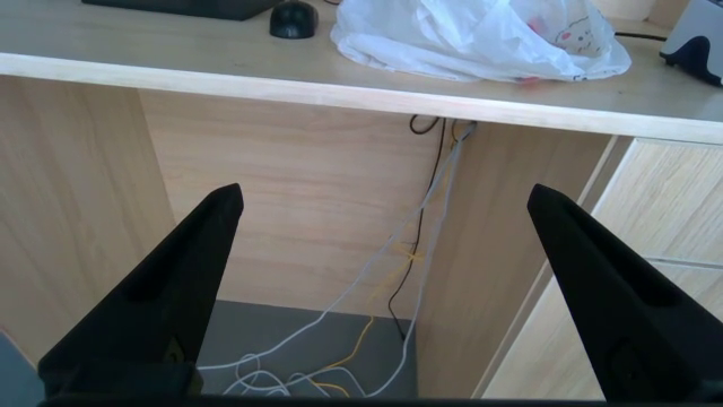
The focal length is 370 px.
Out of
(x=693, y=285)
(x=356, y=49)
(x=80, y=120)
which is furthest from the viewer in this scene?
(x=80, y=120)

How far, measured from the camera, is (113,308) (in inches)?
2.97

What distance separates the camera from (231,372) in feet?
3.470

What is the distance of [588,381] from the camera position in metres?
0.531

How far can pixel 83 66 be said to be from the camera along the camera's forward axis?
309 mm

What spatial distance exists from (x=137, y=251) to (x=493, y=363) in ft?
2.751

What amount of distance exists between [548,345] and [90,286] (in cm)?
87.4

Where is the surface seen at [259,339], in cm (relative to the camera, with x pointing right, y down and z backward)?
(-30.1, 38.9, -112.8)

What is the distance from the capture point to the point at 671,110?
0.981 feet

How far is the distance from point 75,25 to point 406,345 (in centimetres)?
104.3

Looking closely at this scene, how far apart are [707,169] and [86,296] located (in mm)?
1016

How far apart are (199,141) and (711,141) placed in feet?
2.939

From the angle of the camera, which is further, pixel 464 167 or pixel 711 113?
pixel 464 167

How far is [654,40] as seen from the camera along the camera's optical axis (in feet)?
1.707

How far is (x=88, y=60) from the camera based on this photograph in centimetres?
31.1

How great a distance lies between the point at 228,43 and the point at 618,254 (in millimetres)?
396

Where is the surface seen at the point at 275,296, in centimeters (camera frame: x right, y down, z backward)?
(-27.0, 27.6, -120.6)

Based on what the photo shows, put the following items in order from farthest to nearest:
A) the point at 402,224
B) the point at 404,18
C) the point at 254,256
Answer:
the point at 254,256 → the point at 402,224 → the point at 404,18

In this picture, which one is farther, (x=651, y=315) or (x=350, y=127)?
(x=350, y=127)

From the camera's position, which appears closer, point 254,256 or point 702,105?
point 702,105

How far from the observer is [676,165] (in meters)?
0.316

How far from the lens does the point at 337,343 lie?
3.683 feet

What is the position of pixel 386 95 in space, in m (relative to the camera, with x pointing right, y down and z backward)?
(0.023, -0.094, -0.295)
